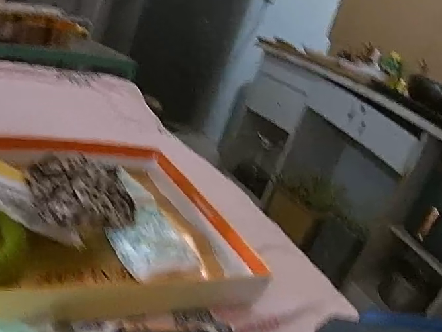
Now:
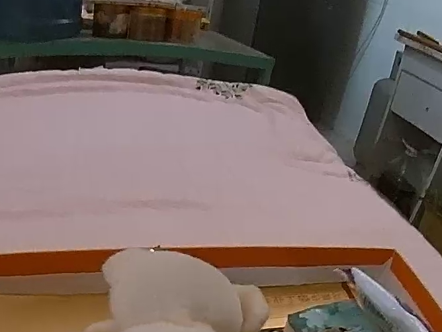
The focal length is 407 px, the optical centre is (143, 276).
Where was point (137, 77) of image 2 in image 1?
[13, 69]
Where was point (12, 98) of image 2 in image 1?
out of view
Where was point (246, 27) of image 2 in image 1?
[126, 38]
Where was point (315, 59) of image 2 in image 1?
[188, 68]
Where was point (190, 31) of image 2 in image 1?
[65, 38]
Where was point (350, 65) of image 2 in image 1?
[222, 74]
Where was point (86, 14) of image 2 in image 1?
out of view
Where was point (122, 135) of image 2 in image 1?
out of view
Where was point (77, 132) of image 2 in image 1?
out of view
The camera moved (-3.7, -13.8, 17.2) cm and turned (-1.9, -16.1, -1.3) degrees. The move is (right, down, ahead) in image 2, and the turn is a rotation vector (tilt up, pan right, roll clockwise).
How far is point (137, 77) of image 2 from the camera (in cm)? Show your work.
In image 1: (13, 69)
Lens distortion: too large to triangulate
Depth by eye ≈ 54.1 cm
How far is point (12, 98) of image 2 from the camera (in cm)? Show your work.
In image 1: out of view, so can't triangulate
Depth by eye ≈ 48.4 cm
